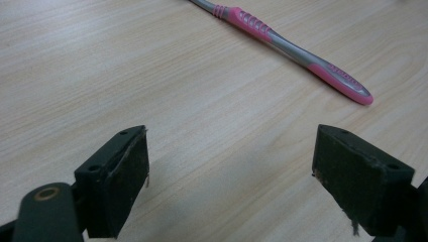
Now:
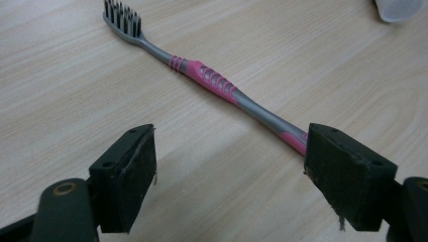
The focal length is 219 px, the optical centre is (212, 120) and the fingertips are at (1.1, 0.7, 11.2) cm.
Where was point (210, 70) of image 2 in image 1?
[248, 14]
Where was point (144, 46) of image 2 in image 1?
out of view
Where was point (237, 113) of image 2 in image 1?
[270, 52]
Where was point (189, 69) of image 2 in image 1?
[230, 14]
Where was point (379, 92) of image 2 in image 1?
[392, 43]
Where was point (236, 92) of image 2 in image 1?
[271, 31]
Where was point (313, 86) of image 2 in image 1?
[334, 36]
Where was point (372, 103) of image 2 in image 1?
[387, 51]
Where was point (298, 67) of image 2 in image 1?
[321, 21]
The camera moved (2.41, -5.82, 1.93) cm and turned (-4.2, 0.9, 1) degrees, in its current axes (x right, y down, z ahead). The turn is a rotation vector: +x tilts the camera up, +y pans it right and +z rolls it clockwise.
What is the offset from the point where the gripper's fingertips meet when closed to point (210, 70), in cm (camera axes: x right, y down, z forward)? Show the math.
Same point in image 1: (248, 14)
Lens distortion: small
Without the rotation = (248, 14) rotated by (4.2, -0.9, -1) degrees = (244, -7)
Parallax in y = -7 - 70 = -77 px
Pixels from centre = -7 - 120 = -127 px
Depth = (focal length × move down - pixels from centre × move ahead) / parallax = (219 × (-5.82) - (-127) × 1.93) / (-77) = (-1274.58 - (-245.11)) / (-77) = -1029.47 / (-77) = 13.4 cm
Right of the camera = (x - centre x) × depth / focal length = (210 - 212) × 13.4 / 219 = -0.1 cm
Down from the camera = (y - centre y) × depth / focal length = (70 - 120) × 13.4 / 219 = -3.1 cm
From the fingertips = (right, down, depth) - fingertips = (-0.1, -3.1, 13.4) - (1.1, 0.7, 11.2) = (-1.2, -3.8, 2.2) cm
Between the fingers? no
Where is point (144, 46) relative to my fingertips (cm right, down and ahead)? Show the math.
Same point in image 1: out of view, so can't triangulate
Depth by eye ≈ 14.2 cm
Right of the camera = (x - centre x) × depth / focal length = (144 - 212) × 14.2 / 219 = -4.4 cm
Down from the camera = (y - centre y) × depth / focal length = (46 - 120) × 14.2 / 219 = -4.8 cm
From the fingertips = (right, down, depth) - fingertips = (-4.4, -4.8, 14.2) - (1.1, 0.7, 11.2) = (-5.5, -5.5, 3.0) cm
Between the fingers? no
